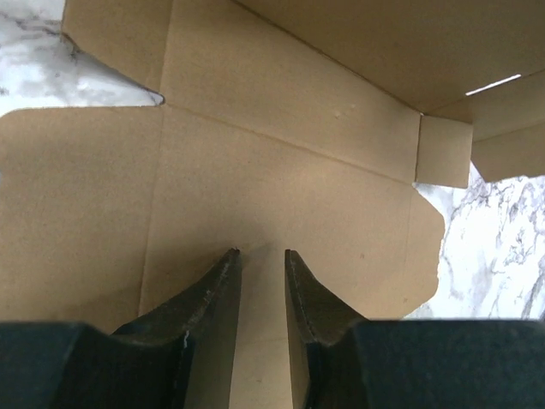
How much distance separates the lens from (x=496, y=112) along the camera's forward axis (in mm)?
224

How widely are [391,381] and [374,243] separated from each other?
0.192 metres

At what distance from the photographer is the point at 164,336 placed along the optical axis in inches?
2.64

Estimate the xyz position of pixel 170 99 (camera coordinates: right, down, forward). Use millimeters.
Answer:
(-37, -38, 135)

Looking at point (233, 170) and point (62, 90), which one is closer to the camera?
point (62, 90)

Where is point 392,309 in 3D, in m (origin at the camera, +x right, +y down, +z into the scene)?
(0.076, 0.066, 0.232)

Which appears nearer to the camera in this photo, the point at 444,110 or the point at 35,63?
the point at 35,63

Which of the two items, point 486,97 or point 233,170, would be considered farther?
point 486,97

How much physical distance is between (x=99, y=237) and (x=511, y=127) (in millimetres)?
246

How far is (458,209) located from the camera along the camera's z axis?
11.42 inches

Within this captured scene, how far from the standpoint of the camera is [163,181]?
0.134m

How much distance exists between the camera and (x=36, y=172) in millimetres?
109

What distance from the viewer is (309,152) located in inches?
7.11

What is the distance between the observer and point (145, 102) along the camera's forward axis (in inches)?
5.10

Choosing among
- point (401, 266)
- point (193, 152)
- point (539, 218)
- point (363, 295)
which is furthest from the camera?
point (539, 218)

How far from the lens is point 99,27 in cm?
12.0

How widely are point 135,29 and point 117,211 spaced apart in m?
0.062

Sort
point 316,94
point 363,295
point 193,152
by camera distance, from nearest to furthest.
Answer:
point 193,152
point 316,94
point 363,295

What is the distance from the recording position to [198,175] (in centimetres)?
14.3

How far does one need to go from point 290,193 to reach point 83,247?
0.090 metres

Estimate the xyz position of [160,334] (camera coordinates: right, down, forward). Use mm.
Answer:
(-21, 24, 68)

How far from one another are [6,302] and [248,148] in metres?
0.099

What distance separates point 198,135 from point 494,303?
33.7 centimetres
